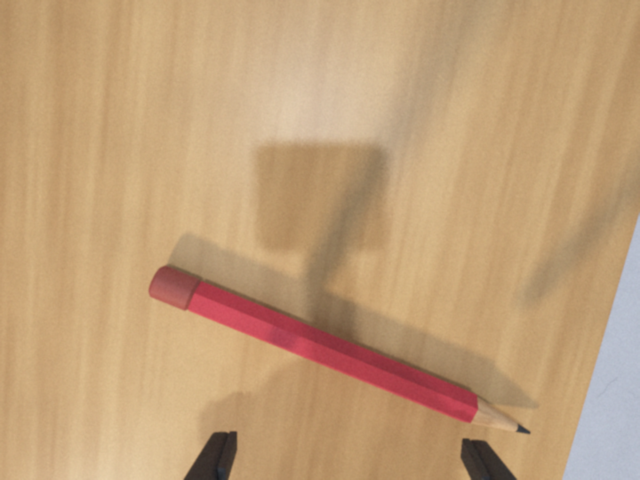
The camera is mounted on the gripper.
Seen from the camera, the spot at (70, 92) lies at a depth of 5.1 inches.
Taking depth into account, the pencil located at (324, 348) and the spot at (68, 100) are 4.1 inches apart.
The segment joining the spot at (391, 402) and the spot at (59, 131) has a length of 5.2 inches.
The camera is separated from the pencil located at (324, 348) by 5.2 inches.
The 3D distance between the spot at (476, 284) and the spot at (153, 452) comes to 4.7 inches.
